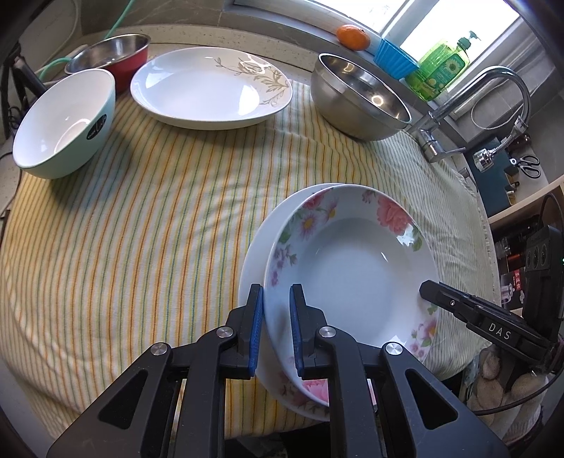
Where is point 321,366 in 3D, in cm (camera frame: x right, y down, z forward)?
(1.5, 4.7, 6.6)

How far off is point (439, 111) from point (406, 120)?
0.18 meters

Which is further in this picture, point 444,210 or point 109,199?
point 444,210

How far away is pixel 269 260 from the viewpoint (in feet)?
0.40

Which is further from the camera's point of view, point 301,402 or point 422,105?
point 422,105

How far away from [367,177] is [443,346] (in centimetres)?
26.7

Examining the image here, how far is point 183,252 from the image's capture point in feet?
0.48

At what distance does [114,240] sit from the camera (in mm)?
128

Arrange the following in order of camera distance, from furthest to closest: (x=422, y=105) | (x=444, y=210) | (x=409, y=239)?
(x=422, y=105)
(x=444, y=210)
(x=409, y=239)

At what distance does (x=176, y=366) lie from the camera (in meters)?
0.06

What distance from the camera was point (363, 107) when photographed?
185mm

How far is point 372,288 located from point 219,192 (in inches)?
6.10

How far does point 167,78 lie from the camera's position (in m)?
0.18

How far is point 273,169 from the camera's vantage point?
7.61 inches

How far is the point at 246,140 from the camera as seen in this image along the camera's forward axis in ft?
0.63

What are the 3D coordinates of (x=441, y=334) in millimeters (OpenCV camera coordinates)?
(228, 141, 215)

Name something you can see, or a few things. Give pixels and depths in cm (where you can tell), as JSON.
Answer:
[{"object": "flowered plate", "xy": [352, 267], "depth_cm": 17.3}, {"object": "plain white plate", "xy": [259, 246], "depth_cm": 13.7}, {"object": "steel bowl", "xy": [359, 96], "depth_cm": 17.7}, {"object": "mint bowl", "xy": [63, 123]}, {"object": "tap", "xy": [457, 101]}, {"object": "green soap bottle", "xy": [440, 69]}]

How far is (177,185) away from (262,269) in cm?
9.9
